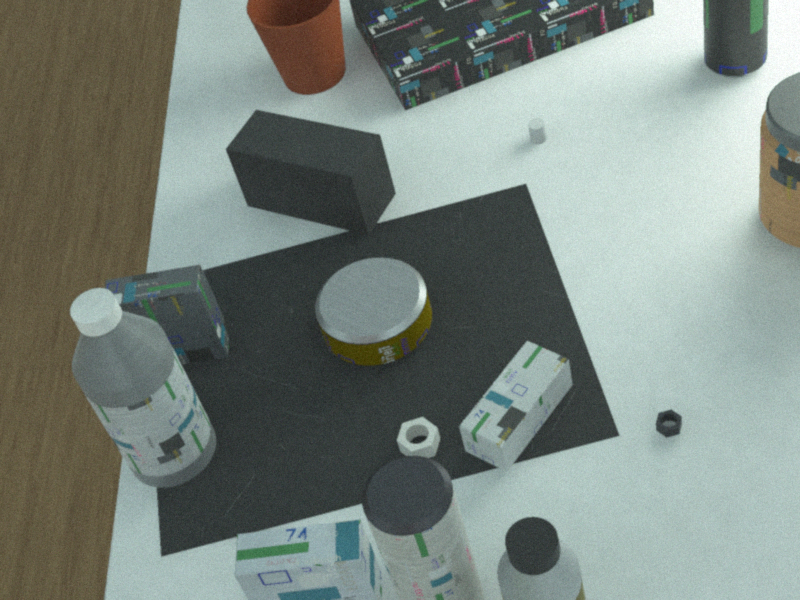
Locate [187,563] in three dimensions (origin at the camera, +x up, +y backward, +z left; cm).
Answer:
(-18.1, -90.0, 14.6)

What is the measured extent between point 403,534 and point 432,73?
0.534 m

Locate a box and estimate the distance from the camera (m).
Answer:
[516,405], 0.895 m

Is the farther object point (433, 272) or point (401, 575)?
point (433, 272)

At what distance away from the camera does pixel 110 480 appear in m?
2.092

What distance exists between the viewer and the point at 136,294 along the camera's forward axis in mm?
968

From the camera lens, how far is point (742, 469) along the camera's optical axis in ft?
2.843

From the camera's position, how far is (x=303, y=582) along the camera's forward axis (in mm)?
816

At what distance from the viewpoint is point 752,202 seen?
1.020m

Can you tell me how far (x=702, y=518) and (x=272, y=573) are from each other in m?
0.278

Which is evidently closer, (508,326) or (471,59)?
(508,326)

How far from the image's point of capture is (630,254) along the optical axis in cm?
100.8

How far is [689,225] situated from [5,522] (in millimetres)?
1418

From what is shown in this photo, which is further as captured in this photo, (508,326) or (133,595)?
(508,326)

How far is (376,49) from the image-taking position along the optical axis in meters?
1.194

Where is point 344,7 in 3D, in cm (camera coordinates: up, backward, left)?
(28.7, -128.9, 5.5)

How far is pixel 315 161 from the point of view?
3.420ft

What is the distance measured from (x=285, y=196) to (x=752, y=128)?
1.270ft

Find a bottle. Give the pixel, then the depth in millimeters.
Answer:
(538,564), 723 millimeters
